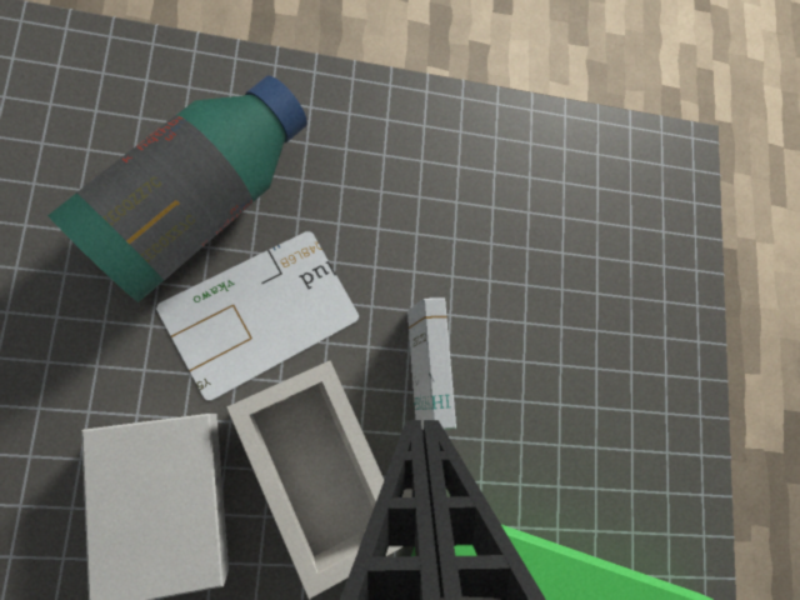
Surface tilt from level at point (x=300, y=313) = 0 degrees
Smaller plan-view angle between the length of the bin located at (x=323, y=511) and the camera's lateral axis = 65 degrees
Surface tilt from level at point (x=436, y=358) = 1 degree
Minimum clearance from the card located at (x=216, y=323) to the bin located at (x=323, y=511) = 0.3 in
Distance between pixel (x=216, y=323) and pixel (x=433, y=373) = 4.3 in
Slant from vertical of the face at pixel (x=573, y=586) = 90 degrees
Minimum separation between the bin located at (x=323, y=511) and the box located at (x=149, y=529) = 0.3 in
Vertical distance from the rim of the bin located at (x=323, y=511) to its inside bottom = 1.3 in
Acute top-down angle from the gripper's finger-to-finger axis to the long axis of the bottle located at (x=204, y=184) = 46 degrees
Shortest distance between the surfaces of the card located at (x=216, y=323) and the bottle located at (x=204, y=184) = 0.4 in
